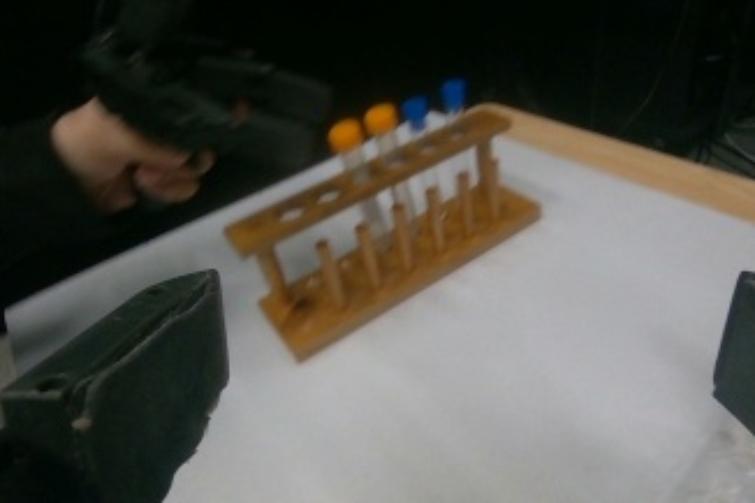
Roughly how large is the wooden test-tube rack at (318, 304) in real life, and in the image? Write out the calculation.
Actual size ≈ 19.5 cm
Edges: (269, 291), (498, 180)
Size in pixels = sqrt((498 - 269)^2 + (291 - 180)^2) = 254 px
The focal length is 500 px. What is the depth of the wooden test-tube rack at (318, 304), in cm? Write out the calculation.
Distance = focal length * actual size / size in pixels = 500 * 19.5 / 254 = 38.4 cm
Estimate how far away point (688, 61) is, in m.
1.38
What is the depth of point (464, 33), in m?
1.57
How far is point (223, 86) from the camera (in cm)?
32.1
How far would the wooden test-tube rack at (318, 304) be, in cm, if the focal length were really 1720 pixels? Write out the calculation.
Distance = focal length * actual size / size in pixels = 1720 * 19.5 / 254 = 132.0 cm
